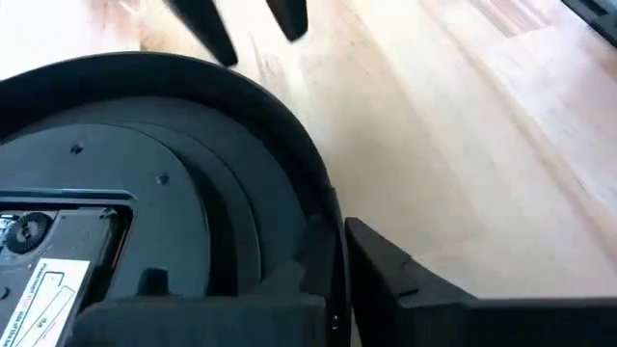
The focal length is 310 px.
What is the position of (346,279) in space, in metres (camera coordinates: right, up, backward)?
(0.010, -0.028, -0.085)

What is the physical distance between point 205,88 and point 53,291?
93mm

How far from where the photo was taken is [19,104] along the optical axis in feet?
0.455

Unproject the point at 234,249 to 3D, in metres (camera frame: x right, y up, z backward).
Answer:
(-0.027, -0.026, -0.111)

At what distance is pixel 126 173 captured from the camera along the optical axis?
4.45 inches

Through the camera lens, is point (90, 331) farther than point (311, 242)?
No

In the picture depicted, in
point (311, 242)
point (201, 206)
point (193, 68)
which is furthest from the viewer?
point (193, 68)

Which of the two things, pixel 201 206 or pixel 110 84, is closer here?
pixel 201 206

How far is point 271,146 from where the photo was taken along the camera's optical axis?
0.432 ft

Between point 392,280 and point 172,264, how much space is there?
0.230ft

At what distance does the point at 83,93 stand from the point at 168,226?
0.300 ft

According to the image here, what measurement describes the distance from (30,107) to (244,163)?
105 mm

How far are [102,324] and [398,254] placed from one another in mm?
61

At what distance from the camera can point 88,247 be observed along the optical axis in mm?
102

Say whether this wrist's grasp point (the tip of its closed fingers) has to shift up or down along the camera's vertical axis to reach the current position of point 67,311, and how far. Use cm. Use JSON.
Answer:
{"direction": "down", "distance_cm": 2.2}

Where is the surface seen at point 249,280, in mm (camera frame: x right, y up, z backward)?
(-21, -36, -107)

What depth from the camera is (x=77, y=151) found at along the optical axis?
0.120 meters

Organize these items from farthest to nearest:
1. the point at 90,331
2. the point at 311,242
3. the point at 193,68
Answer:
the point at 193,68
the point at 311,242
the point at 90,331

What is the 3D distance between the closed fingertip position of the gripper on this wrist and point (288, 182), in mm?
29

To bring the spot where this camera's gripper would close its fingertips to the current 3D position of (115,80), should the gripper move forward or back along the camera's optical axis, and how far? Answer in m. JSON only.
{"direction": "forward", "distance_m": 0.034}

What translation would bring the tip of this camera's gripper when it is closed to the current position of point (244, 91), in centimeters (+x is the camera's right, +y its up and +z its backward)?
(-3.8, 5.4, -2.0)

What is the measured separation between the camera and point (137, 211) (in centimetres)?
10.7

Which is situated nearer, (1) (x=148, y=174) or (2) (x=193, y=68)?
(1) (x=148, y=174)

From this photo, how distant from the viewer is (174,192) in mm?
109

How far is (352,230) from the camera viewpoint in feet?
0.303

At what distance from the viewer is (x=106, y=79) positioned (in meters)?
0.143
